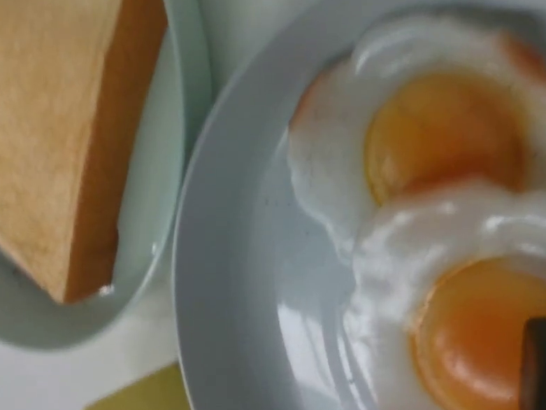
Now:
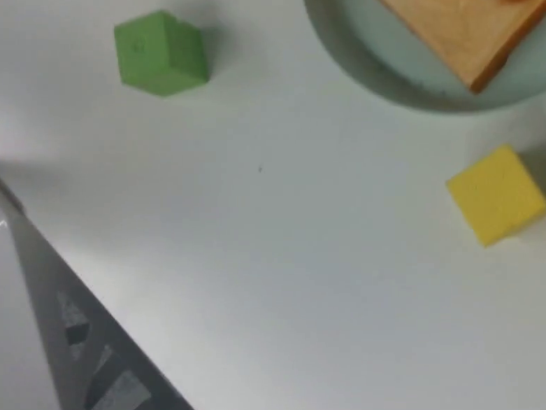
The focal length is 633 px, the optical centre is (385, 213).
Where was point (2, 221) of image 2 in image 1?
out of view
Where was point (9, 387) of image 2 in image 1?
out of view
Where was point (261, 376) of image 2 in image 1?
out of view
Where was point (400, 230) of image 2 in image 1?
out of view
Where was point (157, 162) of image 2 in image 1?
out of view
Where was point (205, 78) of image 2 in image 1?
out of view
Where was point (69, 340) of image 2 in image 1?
out of view
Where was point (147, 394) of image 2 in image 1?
out of view
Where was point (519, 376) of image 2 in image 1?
out of view
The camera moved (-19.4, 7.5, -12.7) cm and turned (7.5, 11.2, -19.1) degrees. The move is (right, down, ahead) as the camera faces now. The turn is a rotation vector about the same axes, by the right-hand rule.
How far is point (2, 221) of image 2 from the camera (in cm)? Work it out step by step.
Match in image 1: out of view, so can't triangulate
Estimated depth ≈ 42.1 cm
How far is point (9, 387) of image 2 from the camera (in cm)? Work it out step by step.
Match in image 1: out of view, so can't triangulate
Estimated depth ≈ 45.8 cm
